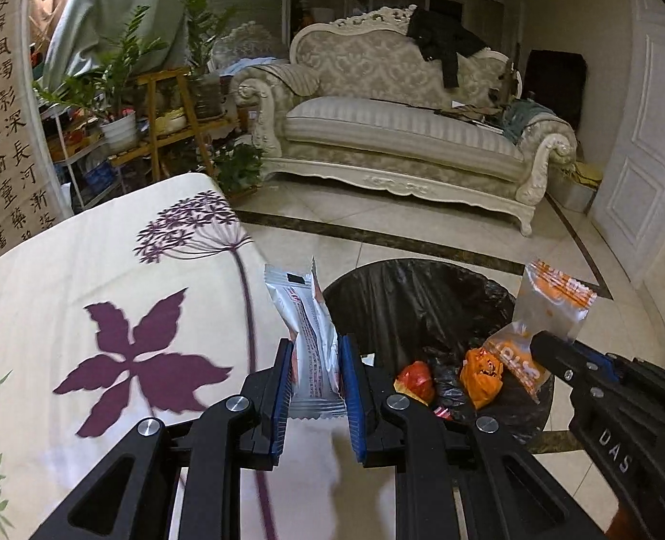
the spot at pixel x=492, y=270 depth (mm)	1220
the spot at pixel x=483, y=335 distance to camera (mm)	345
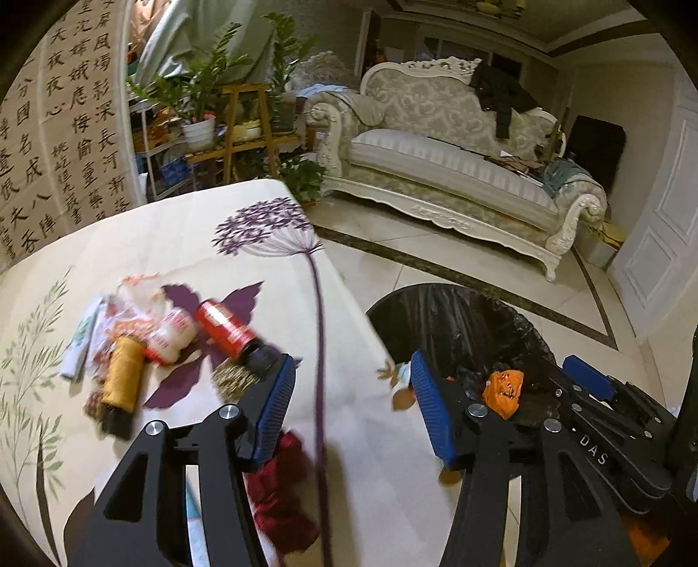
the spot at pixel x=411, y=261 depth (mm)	1320
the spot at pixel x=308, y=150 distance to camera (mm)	2435
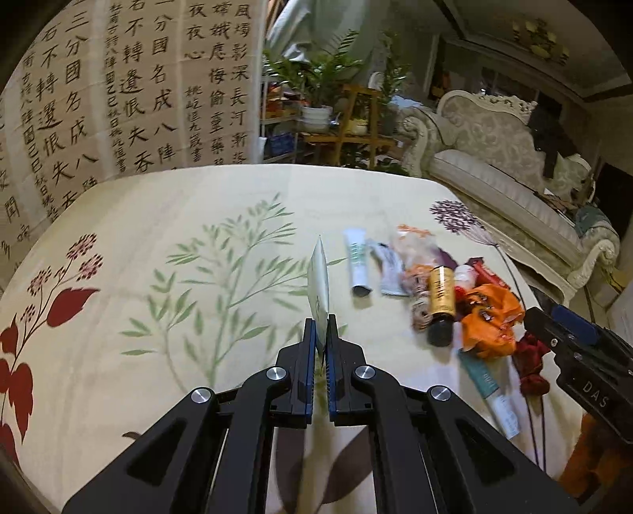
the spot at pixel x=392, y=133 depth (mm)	1212
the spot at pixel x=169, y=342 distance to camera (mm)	150
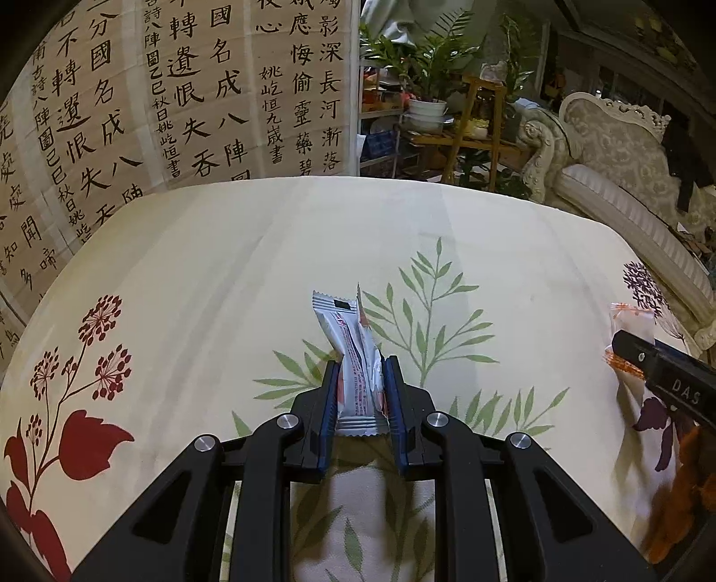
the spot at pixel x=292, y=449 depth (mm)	68
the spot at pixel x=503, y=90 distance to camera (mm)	733
